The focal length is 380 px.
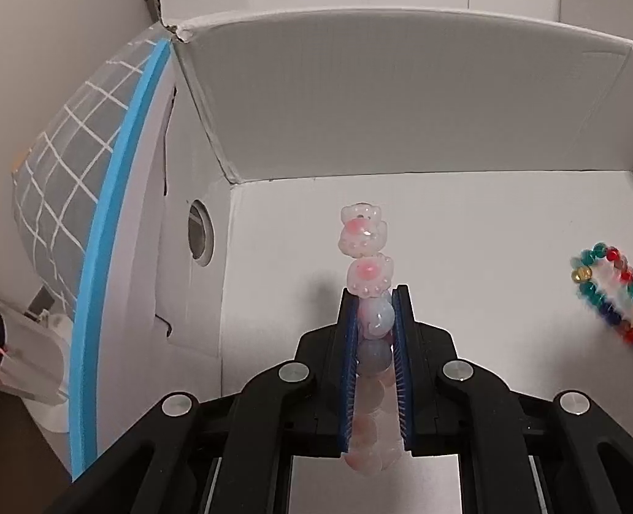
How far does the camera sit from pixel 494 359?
18.6 cm

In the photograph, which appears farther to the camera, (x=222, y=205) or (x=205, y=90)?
(x=222, y=205)

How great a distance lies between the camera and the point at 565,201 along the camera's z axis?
22.0 cm

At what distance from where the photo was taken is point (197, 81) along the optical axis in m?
0.161

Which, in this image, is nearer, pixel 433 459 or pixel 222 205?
pixel 433 459

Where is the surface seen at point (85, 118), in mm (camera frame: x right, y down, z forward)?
(-202, -108, 263)

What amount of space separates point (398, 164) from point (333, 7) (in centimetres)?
11.5

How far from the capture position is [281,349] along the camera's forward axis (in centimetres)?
20.0

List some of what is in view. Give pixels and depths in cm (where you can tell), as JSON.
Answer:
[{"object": "open white cardboard box", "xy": [438, 103], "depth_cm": 17.9}, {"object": "multicoloured bead bracelet", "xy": [616, 297]}]

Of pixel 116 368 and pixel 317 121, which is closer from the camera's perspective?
pixel 116 368

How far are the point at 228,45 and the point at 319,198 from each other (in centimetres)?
11.3

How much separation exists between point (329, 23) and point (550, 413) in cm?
15.8

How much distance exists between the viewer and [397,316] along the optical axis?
10.4 cm

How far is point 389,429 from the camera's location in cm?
11.5

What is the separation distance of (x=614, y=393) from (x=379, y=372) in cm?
16.9

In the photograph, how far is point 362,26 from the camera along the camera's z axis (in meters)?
0.139

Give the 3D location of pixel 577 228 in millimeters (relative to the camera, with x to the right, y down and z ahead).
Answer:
(175, -15, 211)

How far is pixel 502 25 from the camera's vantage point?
0.431 feet
